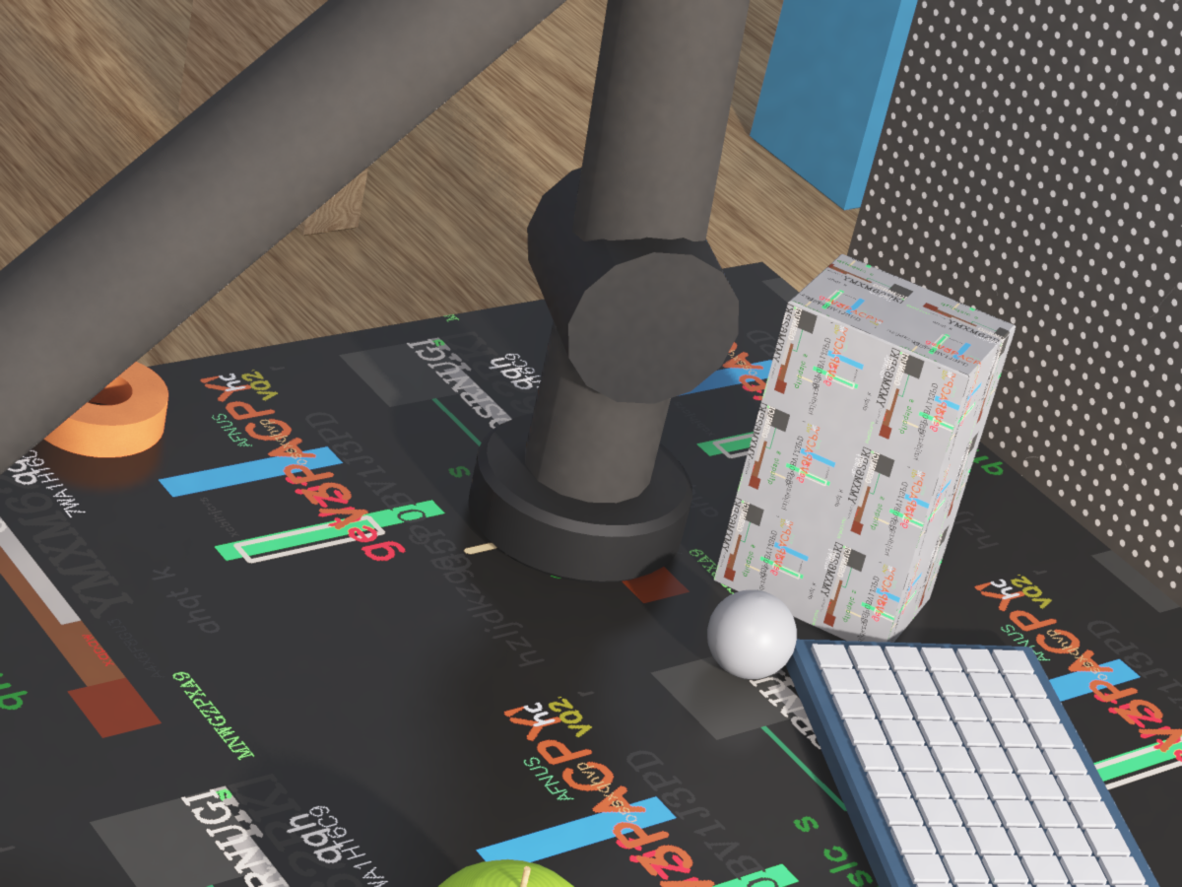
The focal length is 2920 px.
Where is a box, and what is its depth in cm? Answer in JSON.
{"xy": [862, 449], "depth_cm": 139.8}
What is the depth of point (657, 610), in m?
1.438
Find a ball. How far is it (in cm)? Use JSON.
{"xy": [752, 634], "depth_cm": 137.7}
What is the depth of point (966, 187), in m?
1.734
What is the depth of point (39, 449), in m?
1.449
